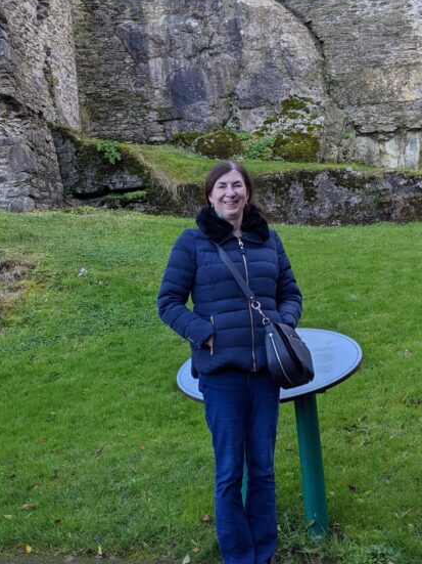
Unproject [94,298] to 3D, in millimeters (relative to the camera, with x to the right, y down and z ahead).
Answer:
(-1445, 203, 10562)

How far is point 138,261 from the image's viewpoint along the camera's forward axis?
12.0 m

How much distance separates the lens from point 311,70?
2232 centimetres

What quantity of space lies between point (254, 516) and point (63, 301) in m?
6.29

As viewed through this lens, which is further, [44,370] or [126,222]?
[126,222]

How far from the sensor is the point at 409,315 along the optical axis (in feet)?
29.7

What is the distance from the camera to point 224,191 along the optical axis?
4.69m

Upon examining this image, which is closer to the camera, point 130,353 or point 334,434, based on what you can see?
point 334,434

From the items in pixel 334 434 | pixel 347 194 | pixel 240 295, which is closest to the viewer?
pixel 240 295

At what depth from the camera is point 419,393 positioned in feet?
23.1

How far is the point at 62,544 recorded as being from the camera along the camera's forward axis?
218 inches

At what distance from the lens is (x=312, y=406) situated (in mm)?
5055

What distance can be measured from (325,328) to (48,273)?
4.06m

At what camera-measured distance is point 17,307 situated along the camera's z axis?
1048 centimetres

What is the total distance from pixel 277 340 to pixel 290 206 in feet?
42.9

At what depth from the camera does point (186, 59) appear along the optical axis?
22287mm

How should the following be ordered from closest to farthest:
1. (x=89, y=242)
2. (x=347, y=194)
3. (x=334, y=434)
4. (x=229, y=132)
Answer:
1. (x=334, y=434)
2. (x=89, y=242)
3. (x=347, y=194)
4. (x=229, y=132)

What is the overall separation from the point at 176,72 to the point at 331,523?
60.2 feet

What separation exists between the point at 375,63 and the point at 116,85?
6739mm

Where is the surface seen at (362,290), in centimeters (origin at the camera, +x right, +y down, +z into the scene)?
(178, 9, 1033)

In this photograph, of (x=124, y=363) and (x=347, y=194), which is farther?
(x=347, y=194)

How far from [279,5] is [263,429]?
65.5ft

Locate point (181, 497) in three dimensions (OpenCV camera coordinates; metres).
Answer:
(-0.20, 1.45, 5.86)
